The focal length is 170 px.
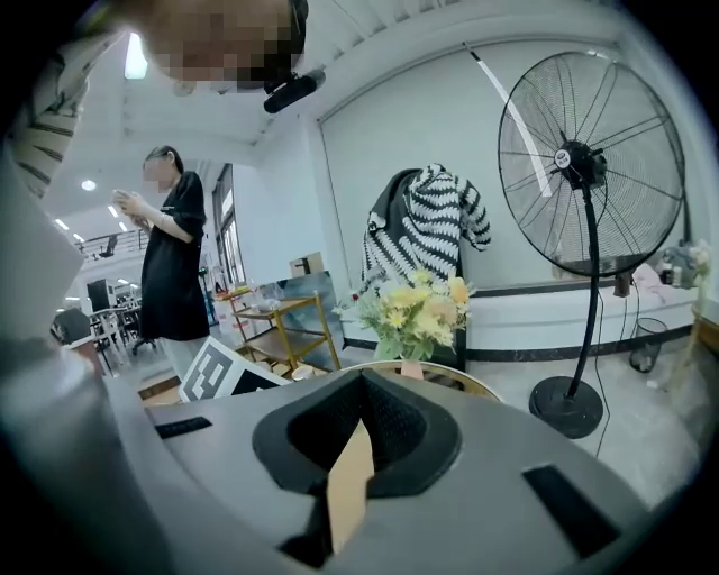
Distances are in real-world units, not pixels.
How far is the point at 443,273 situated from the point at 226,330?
232.2 cm

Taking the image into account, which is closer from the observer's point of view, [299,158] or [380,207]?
[380,207]

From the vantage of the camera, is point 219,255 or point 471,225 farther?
point 219,255

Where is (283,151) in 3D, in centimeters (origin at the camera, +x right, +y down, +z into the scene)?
(-91.8, -163.1, 161.3)

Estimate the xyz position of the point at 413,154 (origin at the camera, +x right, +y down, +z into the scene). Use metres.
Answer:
(0.418, -1.036, 1.097)

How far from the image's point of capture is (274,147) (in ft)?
5.557

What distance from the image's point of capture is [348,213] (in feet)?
5.122

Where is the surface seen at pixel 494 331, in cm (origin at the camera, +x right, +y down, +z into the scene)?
(86.6, 28.9, 91.1)

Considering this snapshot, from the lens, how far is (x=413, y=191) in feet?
1.840

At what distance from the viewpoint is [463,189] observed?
2.069ft

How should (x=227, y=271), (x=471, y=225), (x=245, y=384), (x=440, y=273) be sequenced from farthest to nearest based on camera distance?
(x=227, y=271)
(x=471, y=225)
(x=440, y=273)
(x=245, y=384)

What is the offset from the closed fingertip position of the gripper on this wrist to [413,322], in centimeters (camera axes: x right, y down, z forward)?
(9.4, 0.6, 16.1)

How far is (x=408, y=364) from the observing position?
1.193ft

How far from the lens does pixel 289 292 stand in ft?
3.928

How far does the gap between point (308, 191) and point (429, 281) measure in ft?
5.408

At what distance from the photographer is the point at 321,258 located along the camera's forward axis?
1.597 metres

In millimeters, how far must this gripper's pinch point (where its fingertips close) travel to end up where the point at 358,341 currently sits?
1549

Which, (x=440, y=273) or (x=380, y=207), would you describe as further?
(x=380, y=207)

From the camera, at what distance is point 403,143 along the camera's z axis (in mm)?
1109

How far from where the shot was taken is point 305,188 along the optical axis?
5.043 ft

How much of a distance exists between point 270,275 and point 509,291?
2.679 m

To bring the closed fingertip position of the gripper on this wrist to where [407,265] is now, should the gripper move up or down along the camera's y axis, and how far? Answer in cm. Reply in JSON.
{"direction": "up", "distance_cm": 14.4}

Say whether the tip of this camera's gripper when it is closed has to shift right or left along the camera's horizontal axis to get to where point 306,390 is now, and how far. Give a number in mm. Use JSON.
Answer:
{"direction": "left", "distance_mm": 19}

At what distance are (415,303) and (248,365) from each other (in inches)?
9.32

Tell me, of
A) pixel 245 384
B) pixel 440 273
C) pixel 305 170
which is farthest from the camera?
pixel 305 170

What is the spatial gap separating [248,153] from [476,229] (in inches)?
116.23

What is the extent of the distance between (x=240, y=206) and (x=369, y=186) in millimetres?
2513
